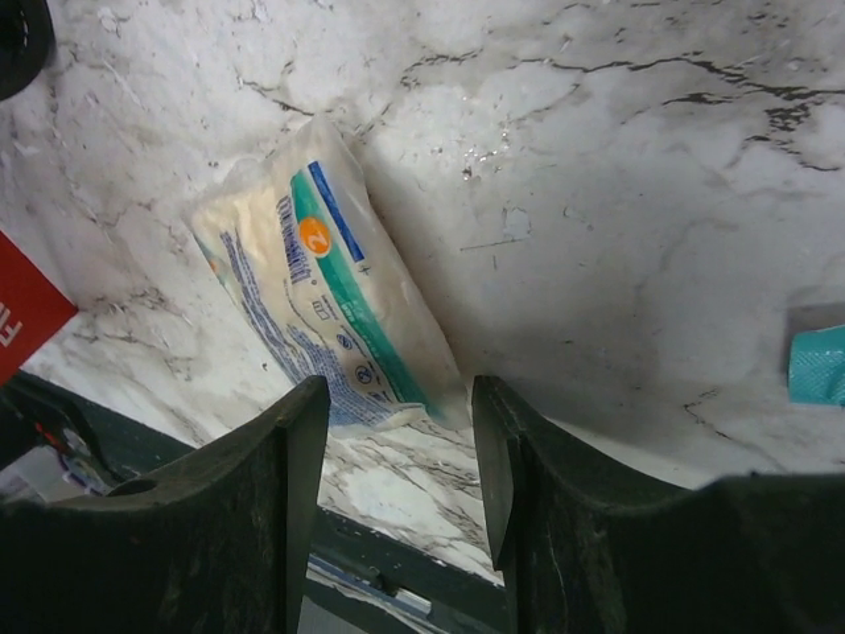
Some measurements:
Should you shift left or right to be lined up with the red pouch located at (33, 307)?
left

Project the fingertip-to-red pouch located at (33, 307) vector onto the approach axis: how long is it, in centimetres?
8.2 cm

